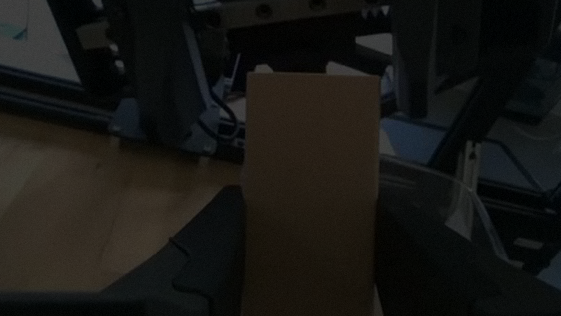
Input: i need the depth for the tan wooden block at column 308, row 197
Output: 10.8 cm
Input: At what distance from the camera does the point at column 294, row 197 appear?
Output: 10.8 cm
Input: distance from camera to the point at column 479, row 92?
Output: 54.4 cm
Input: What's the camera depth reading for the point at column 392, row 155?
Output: 64.6 cm
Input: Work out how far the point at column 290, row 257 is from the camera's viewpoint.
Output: 10.9 cm
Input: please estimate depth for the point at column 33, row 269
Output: 38.1 cm
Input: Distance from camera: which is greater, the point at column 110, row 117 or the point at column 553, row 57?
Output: the point at column 553, row 57
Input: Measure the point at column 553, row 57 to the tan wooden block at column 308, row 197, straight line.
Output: 359.2 cm
